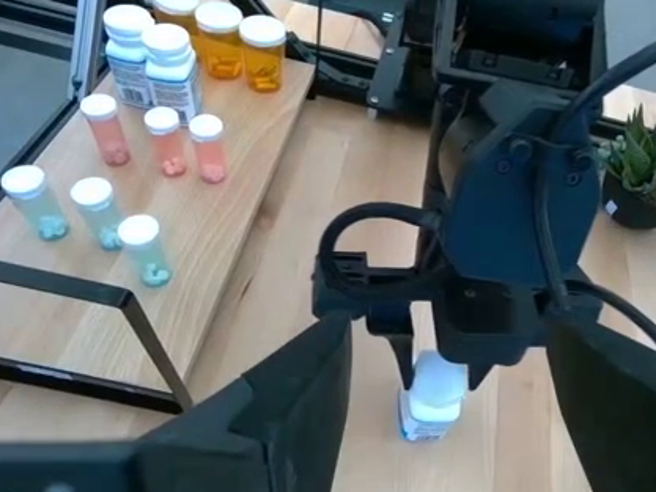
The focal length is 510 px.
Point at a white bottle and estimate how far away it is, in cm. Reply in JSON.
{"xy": [172, 66], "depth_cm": 45.0}
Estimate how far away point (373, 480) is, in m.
0.386
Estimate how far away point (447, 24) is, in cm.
22.7
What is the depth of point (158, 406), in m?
0.381
